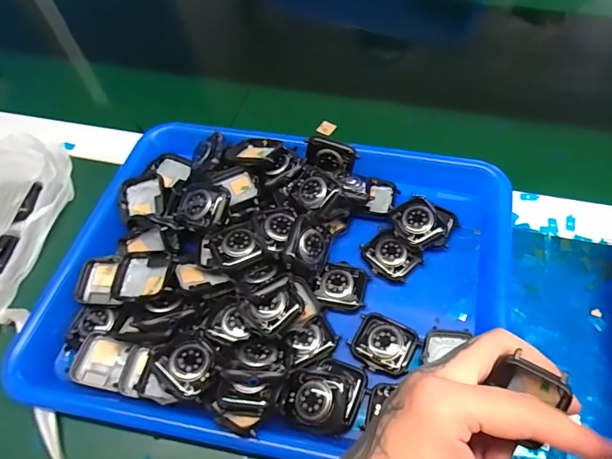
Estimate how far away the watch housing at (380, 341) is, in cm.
31.3
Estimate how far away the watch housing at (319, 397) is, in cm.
29.3
